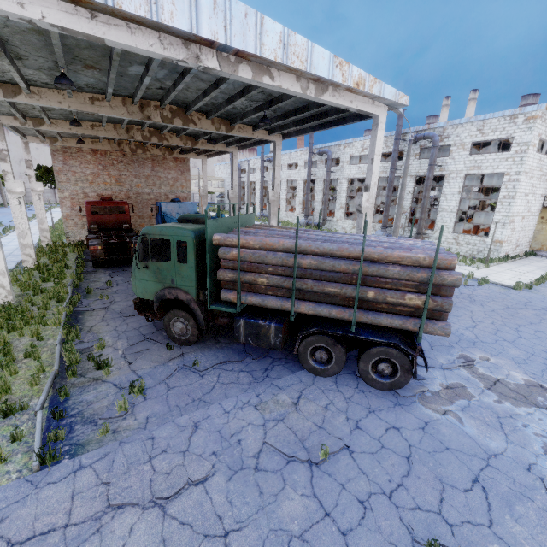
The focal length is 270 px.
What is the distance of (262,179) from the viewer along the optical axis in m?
49.9

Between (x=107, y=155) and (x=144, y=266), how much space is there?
2016 centimetres

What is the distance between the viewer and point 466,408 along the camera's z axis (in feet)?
21.3

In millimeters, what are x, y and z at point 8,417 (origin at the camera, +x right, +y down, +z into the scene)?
(-5565, 3030, 5754)

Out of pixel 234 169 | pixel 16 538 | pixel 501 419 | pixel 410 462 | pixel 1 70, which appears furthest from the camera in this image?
pixel 234 169

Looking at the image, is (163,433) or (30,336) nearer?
(163,433)

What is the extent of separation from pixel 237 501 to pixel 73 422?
386cm

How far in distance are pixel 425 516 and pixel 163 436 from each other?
4.73 metres

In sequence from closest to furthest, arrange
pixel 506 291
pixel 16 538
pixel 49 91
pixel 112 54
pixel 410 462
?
pixel 16 538
pixel 410 462
pixel 112 54
pixel 49 91
pixel 506 291

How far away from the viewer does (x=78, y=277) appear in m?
13.9

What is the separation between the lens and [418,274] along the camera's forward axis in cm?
577

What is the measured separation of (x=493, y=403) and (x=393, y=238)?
487cm

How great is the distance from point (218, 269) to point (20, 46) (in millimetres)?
7817

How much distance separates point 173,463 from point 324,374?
405cm

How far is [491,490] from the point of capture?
4664mm

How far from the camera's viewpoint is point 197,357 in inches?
312

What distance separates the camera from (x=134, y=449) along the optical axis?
16.7ft

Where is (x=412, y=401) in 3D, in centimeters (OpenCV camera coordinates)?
(337, 310, 664)

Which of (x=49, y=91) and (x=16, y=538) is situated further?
(x=49, y=91)

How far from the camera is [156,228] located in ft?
25.5

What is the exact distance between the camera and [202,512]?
419cm

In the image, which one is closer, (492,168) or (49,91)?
(49,91)

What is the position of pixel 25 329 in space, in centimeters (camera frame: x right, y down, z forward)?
(-840, 189, 926)
